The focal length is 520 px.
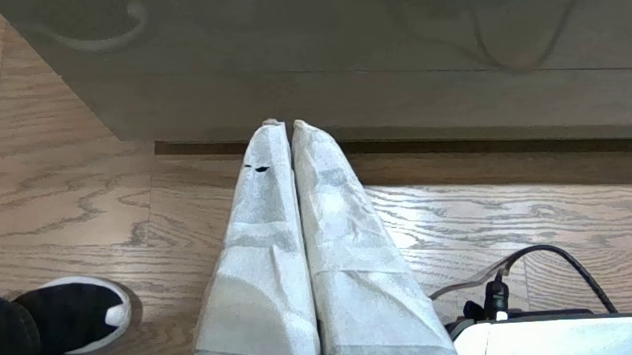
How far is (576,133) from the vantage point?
0.837 metres

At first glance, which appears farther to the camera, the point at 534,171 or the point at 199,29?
the point at 534,171

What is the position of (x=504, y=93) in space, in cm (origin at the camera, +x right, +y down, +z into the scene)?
(22.2, -10.1, 65.6)

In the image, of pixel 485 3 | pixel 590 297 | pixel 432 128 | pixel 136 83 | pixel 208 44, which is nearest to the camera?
pixel 485 3

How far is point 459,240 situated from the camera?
90.0 cm

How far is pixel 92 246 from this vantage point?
32.95 inches

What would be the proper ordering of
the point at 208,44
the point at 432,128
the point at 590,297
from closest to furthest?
the point at 208,44 < the point at 432,128 < the point at 590,297

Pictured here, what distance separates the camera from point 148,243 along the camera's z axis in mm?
848

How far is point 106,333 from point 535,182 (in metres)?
0.739

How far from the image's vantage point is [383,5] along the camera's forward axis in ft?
1.457

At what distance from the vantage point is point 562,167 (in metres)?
0.944

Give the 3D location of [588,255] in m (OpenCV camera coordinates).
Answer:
(0.434, 0.125, 0.912)

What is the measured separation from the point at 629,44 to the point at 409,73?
7.99 inches

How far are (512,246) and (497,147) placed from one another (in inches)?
6.66

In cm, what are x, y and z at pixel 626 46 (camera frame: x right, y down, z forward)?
(29.7, -12.7, 54.6)

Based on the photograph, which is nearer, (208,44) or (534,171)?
(208,44)

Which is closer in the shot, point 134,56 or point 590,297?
point 134,56

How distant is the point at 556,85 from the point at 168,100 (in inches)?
18.05

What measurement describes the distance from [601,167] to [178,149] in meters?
0.718

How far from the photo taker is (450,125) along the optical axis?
2.512ft

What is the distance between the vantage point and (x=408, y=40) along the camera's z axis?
19.99 inches

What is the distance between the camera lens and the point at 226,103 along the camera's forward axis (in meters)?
0.646

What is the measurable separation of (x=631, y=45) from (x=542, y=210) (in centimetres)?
42.4
